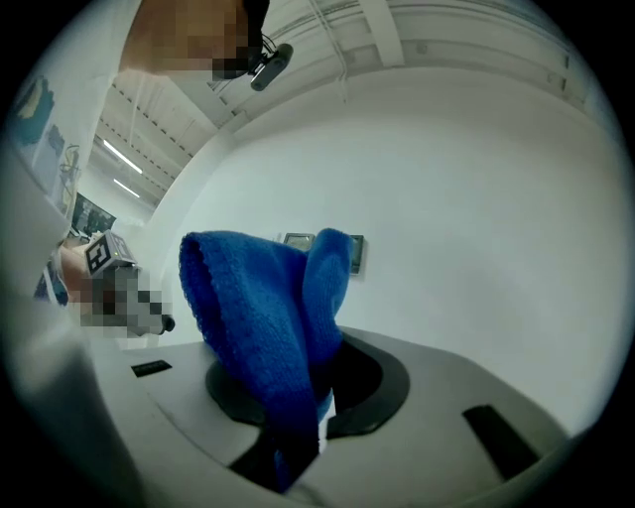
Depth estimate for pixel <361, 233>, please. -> Approximately 12.4 in.
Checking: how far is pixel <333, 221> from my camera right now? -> Approximately 14.6 in.
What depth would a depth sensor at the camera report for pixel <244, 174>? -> Approximately 30.2 in.
